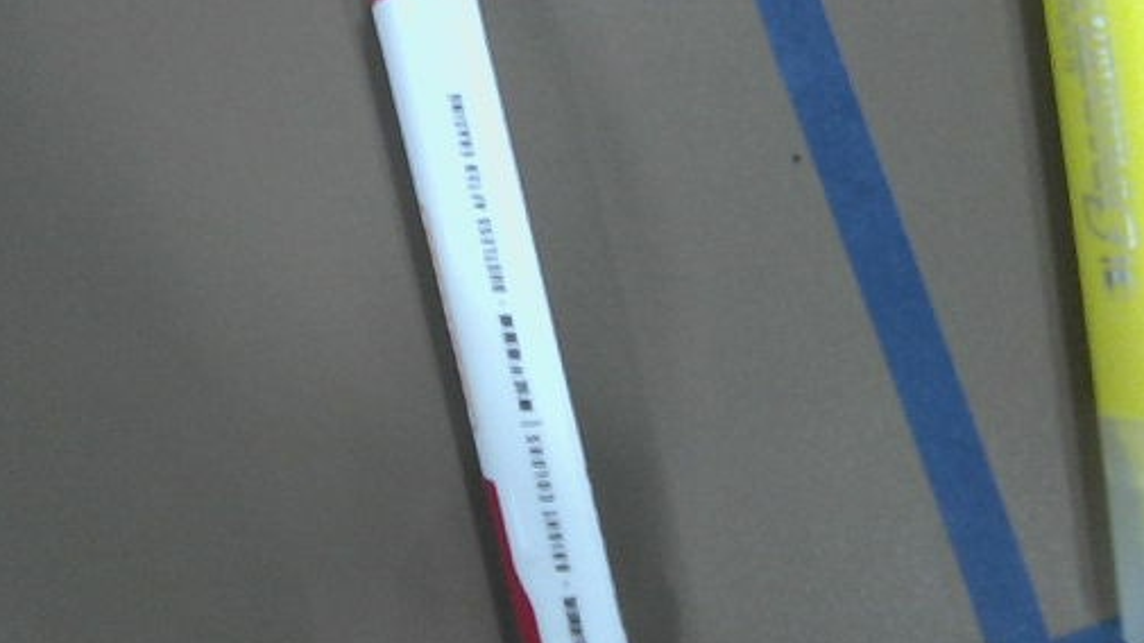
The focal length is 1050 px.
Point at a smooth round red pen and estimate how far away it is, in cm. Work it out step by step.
Location: (497, 365)
Edges: (449, 335), (549, 312)
Size in pixels = sqrt((549 - 449)^2 + (335 - 312)^2) = 103 px
True size ≈ 1.5 cm
Depth = focal length * true size / size in pixels = 1050 * 1.5 / 103 = 15.3 cm
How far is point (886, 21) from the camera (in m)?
0.170
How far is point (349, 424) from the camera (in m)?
0.166
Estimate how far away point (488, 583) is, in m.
0.165
